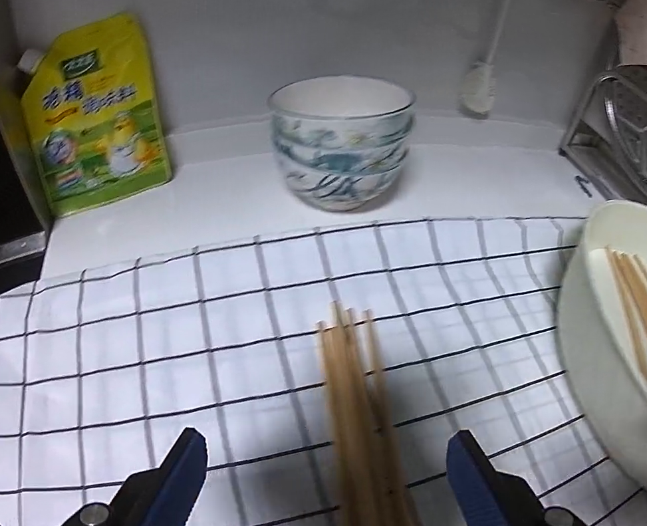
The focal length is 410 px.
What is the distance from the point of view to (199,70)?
349 millimetres

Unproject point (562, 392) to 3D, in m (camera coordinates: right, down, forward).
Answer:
(0.183, 0.092, 0.261)

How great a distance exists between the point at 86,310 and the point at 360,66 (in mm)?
345

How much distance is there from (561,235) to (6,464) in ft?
1.638

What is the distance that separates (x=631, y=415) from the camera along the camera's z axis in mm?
189

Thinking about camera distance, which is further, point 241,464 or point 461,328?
point 461,328

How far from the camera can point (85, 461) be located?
0.195m

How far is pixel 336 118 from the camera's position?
0.279m

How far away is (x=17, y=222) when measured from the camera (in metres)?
0.299

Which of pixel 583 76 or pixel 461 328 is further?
pixel 583 76

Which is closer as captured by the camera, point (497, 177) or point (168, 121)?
point (168, 121)

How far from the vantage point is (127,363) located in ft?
0.802

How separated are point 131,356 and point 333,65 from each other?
330 millimetres

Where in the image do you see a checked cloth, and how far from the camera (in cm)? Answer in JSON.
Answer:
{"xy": [169, 350], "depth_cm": 25.5}

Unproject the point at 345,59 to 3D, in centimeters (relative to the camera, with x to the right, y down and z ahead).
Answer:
(2.2, -21.2, 38.4)

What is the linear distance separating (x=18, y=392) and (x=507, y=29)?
58.5cm

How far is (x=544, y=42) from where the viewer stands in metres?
0.407

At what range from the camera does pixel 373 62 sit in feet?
1.295
